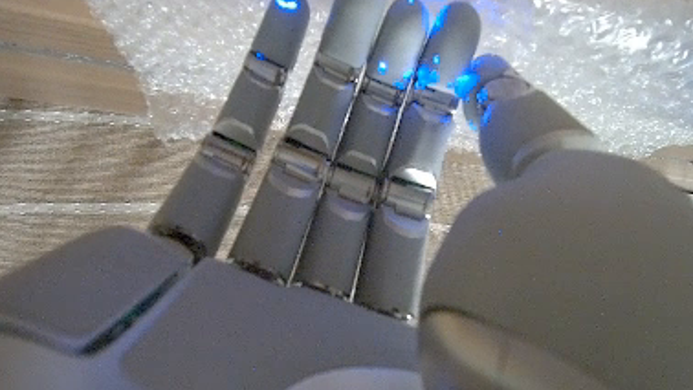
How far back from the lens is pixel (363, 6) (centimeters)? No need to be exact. Pixel (363, 6) sits 11 centimeters from the camera.
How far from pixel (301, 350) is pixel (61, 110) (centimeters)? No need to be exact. In the real scene, pixel (61, 110) and pixel (301, 350) are separated by 59 centimeters, point to point.
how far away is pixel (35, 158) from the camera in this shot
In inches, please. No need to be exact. Pixel (35, 158) appears at a camera distance of 20 inches.
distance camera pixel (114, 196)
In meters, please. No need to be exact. The camera sees pixel (114, 196) at a depth of 0.54 meters.
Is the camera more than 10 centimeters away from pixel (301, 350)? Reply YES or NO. NO.
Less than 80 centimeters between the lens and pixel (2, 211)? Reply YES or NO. YES.
